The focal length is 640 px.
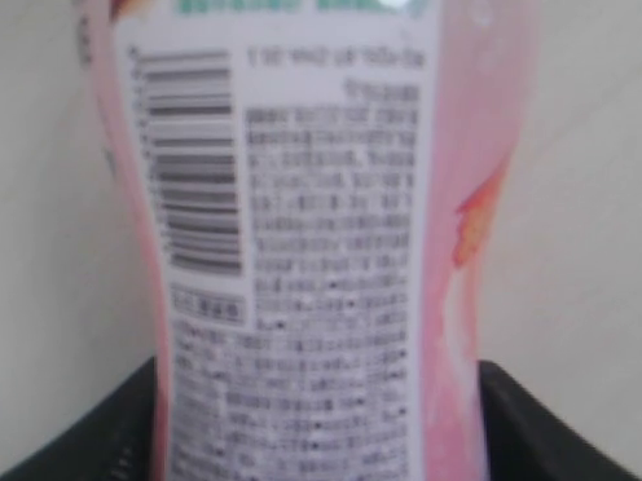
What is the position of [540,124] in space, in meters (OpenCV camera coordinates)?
(0.044, -0.023, 0.127)

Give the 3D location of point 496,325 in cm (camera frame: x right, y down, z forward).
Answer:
(3.7, 1.8, 13.3)

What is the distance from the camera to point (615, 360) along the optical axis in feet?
0.435

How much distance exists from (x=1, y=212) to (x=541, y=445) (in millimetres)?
117

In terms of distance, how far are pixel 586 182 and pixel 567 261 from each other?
0.054ft

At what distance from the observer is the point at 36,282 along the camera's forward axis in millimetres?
140

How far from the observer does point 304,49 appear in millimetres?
65

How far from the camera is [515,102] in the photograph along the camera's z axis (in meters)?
0.126

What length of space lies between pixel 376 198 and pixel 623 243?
81 millimetres

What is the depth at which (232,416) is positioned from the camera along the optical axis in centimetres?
7.5

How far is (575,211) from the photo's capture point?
0.423 feet

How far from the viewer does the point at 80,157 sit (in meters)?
0.135

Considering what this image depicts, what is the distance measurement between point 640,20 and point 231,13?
0.094 m

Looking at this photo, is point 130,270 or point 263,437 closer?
point 263,437

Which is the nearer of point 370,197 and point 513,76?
point 370,197

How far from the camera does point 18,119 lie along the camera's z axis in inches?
5.33

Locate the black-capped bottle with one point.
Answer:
[313,277]

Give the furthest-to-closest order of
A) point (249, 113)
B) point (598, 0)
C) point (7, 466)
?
point (7, 466) > point (598, 0) > point (249, 113)
